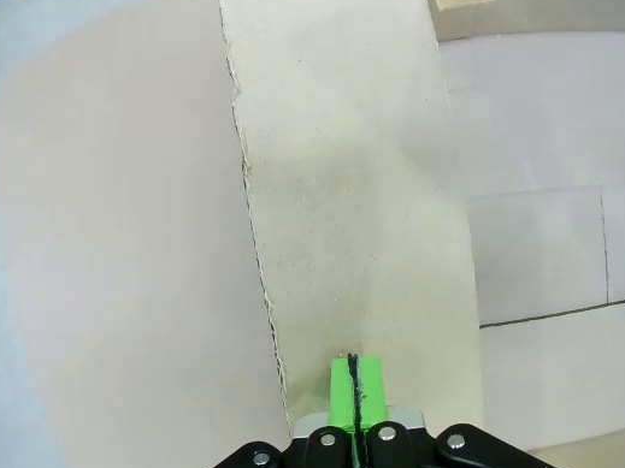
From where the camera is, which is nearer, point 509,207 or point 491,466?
point 491,466

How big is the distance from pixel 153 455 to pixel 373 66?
1.383ft

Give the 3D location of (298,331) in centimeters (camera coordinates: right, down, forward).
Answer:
(-0.7, 4.4, 19.5)

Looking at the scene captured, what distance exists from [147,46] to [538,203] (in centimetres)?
36.1

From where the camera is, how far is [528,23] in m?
0.269

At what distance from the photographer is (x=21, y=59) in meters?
0.397

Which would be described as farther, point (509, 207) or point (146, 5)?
point (146, 5)

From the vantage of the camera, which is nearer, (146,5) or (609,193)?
(609,193)

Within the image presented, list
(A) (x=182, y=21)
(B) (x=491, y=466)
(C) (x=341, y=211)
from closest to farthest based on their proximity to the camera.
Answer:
(B) (x=491, y=466) < (C) (x=341, y=211) < (A) (x=182, y=21)

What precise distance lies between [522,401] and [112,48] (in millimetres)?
488

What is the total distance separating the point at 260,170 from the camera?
19.0cm

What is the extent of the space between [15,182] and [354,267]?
41.8 cm

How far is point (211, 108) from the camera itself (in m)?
0.349

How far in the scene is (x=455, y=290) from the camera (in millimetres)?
210

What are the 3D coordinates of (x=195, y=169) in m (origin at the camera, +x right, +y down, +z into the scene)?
(-0.098, -0.055, 0.356)

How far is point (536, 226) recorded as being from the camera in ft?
0.989

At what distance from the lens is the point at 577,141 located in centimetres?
28.8

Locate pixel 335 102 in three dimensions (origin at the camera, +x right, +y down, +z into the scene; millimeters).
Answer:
(10, -60, 194)

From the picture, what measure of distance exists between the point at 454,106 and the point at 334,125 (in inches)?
6.17

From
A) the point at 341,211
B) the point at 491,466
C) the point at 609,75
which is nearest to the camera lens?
the point at 491,466

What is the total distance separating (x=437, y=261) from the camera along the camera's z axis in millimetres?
207

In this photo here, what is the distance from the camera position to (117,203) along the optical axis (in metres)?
0.377

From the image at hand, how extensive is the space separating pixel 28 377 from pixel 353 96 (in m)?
0.496
